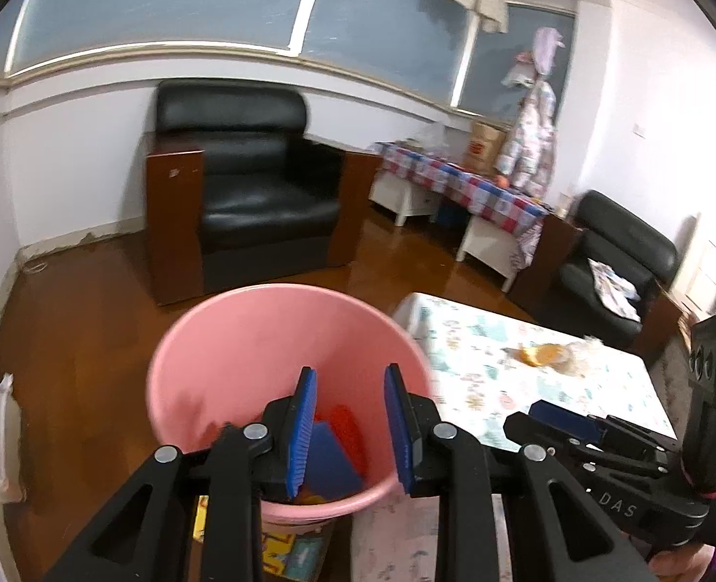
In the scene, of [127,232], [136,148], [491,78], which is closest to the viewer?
[136,148]

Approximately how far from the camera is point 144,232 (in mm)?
1298

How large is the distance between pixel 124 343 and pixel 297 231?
2.400ft

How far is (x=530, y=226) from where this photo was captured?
1.39 m

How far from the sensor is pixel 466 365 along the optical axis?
1.043 ft

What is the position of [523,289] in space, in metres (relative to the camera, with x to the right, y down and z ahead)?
(0.897, -0.011, 1.464)

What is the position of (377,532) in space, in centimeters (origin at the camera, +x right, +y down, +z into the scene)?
(1.9, 21.6, 20.7)

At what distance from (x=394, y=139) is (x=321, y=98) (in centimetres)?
74.5

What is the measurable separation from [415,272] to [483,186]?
0.64m

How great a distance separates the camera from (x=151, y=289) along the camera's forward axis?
0.97 m

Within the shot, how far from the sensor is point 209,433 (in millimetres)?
245

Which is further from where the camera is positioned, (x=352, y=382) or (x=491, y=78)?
(x=491, y=78)

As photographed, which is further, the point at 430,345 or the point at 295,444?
the point at 430,345

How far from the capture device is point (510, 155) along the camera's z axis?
1.56 meters

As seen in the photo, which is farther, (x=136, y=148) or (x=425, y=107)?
(x=425, y=107)

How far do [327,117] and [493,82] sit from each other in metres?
1.50

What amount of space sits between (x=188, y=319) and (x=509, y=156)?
1917 millimetres

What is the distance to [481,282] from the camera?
5.445 feet

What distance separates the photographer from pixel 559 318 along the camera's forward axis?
1307mm

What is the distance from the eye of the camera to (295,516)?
0.13m

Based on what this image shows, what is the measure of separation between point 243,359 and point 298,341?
0.06m

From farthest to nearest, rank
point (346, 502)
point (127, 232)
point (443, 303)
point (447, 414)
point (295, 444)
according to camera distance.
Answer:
1. point (127, 232)
2. point (443, 303)
3. point (447, 414)
4. point (346, 502)
5. point (295, 444)

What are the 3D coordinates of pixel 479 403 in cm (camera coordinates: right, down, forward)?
(12.3, 11.4, 27.5)
